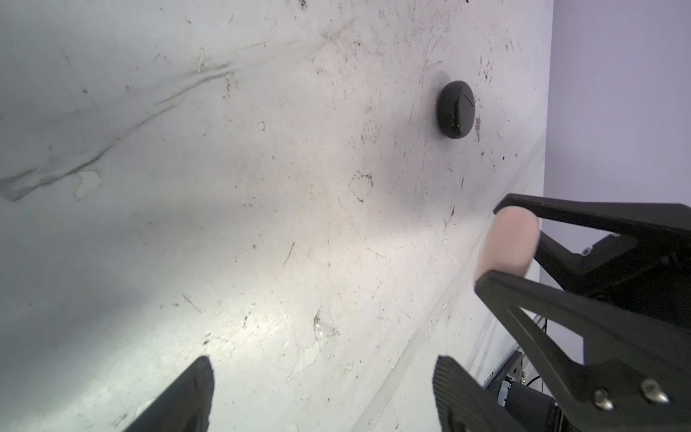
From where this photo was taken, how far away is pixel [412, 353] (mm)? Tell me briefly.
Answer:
Along the camera's viewing axis, pixel [412, 353] is 267 millimetres out.
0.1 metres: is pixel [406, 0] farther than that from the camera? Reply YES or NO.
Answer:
YES.
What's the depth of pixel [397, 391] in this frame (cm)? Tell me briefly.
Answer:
From where the picture was taken, pixel [397, 391] is about 25.2 centimetres away.
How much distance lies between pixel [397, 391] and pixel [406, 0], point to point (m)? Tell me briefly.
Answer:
In the real scene, pixel [397, 391] and pixel [406, 0] are separated by 0.307 metres, point to point.
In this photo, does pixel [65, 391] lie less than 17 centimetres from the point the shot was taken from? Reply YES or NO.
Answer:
YES.
